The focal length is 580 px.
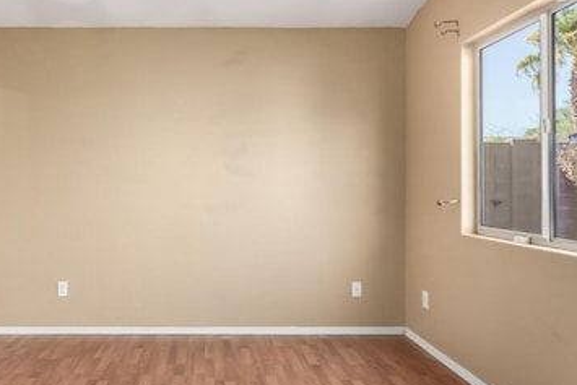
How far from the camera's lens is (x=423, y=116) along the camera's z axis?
4.32 metres

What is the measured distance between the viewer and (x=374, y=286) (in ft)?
15.2

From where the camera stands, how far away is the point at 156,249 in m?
4.39

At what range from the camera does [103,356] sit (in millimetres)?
3783

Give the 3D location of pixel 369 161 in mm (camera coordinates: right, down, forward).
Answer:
(613, -244, 4607)

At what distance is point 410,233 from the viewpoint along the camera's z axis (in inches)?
181

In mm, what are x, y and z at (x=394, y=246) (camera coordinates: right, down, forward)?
(797, 409, 4650)

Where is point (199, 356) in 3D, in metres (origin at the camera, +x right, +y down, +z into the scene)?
(-0.60, 1.09, 3.86)

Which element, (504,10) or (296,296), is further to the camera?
(296,296)

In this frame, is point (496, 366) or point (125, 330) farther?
point (125, 330)

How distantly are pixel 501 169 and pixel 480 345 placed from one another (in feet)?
3.25

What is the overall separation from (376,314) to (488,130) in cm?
175

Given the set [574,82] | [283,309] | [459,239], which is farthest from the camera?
[283,309]

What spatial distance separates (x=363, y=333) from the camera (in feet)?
15.1

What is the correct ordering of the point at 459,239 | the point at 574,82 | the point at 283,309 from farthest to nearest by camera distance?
the point at 283,309
the point at 459,239
the point at 574,82

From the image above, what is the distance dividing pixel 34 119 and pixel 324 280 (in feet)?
8.38

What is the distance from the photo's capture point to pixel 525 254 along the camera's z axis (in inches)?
118

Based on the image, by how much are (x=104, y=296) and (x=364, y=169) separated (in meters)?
2.23

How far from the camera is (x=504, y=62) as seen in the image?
3.37m

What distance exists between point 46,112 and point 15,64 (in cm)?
45

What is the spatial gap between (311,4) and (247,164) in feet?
4.18

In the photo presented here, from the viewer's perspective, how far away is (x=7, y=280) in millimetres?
4233
